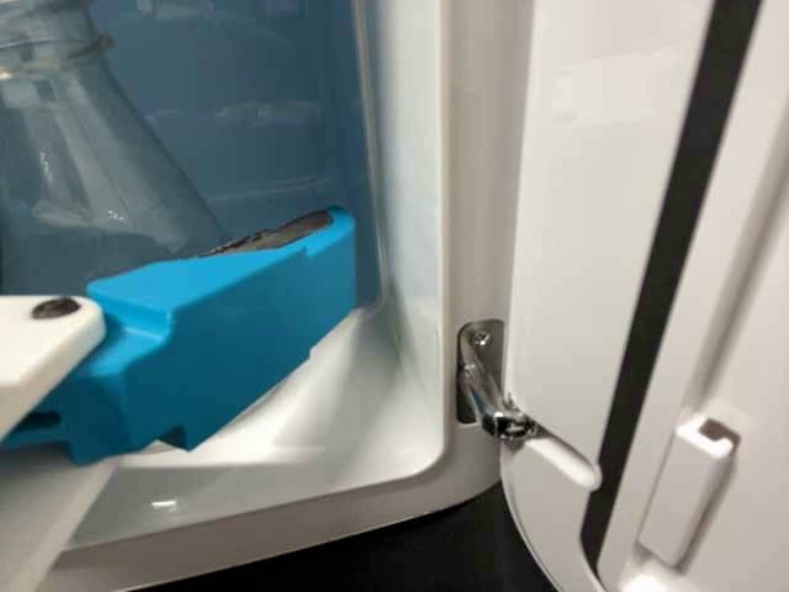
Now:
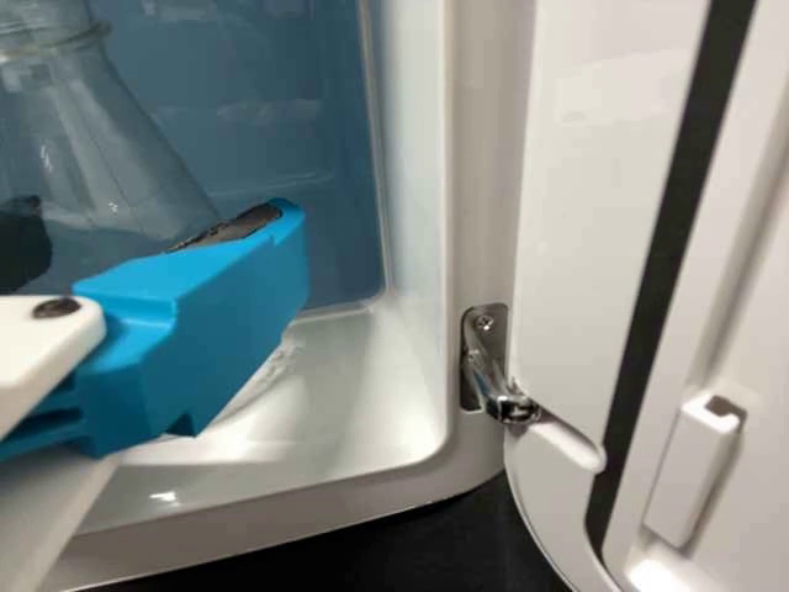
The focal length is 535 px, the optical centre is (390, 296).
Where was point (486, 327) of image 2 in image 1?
[482, 342]
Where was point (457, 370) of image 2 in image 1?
[454, 384]
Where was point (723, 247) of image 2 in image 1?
[715, 276]
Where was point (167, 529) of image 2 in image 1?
[166, 541]
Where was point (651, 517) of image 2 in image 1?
[646, 535]
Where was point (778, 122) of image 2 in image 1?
[770, 156]
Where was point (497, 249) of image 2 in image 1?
[494, 267]
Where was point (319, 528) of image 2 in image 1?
[318, 539]
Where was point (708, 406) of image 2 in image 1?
[702, 429]
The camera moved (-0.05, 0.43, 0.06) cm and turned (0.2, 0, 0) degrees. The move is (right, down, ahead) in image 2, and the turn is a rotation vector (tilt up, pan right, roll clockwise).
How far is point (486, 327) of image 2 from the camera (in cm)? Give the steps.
Match in image 1: (482, 342)
Lens distortion: small
With the camera's turn undone = (482, 342) rotated by (-0.2, 0, 0) degrees = (482, 344)
Parallax in y = 344 - 327 = 17 px
Pixels from centre = 344 - 296 = 48 px
Depth = (focal length * move down - pixels from centre * move ahead) / parallax = (535 * 0.43 - 48 * 0.06) / 17 = (230.05 - 2.88) / 17 = 227.17 / 17 = 13.4 cm
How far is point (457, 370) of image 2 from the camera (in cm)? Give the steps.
Match in image 1: (454, 384)
Lens distortion: small
With the camera's turn undone = (454, 384) rotated by (-0.2, 0, 0) degrees = (454, 386)
Parallax in y = 386 - 370 = 16 px
Pixels from centre = 386 - 296 = 90 px
Depth = (focal length * move down - pixels from centre * move ahead) / parallax = (535 * 0.43 - 90 * 0.06) / 16 = (230.05 - 5.4) / 16 = 224.65 / 16 = 14.0 cm
